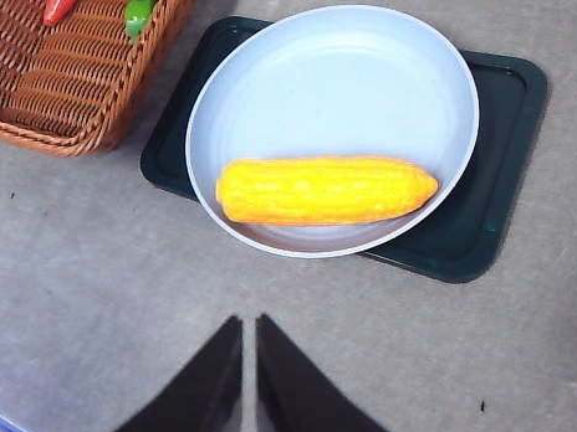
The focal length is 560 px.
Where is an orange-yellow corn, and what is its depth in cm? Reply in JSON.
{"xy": [326, 190], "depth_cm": 34.1}
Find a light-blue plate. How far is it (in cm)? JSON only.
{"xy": [336, 75], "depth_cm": 42.1}
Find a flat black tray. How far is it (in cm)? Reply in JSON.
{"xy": [498, 87], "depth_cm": 38.1}
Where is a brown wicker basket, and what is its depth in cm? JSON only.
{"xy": [26, 87], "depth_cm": 51.7}
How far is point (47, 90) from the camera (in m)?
0.51
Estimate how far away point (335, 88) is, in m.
0.42
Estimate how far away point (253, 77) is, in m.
0.43
